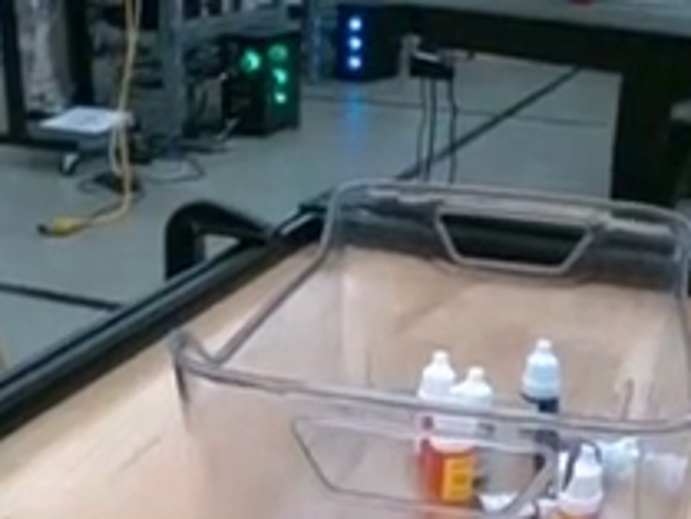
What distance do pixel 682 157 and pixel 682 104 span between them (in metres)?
0.054

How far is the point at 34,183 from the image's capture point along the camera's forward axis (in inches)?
145.26

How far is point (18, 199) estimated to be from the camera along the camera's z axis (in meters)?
3.507

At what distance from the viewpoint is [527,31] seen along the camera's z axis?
1186 mm

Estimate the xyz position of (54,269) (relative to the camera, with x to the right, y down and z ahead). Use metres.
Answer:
(-0.765, 0.034, 2.890)

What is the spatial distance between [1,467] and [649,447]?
0.299m

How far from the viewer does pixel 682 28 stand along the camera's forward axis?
1.094 meters

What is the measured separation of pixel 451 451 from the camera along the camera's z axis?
31.3 cm

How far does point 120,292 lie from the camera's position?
8.974 feet

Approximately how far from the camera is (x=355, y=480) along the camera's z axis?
338mm

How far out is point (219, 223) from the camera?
0.763 metres

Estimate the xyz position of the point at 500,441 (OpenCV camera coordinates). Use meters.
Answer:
(0.046, 0.054, 0.311)

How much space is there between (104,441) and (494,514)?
0.792ft

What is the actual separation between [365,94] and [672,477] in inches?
180.13

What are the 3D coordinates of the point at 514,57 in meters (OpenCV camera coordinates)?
(0.188, -0.220, 1.207)

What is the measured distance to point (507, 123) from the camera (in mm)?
3958
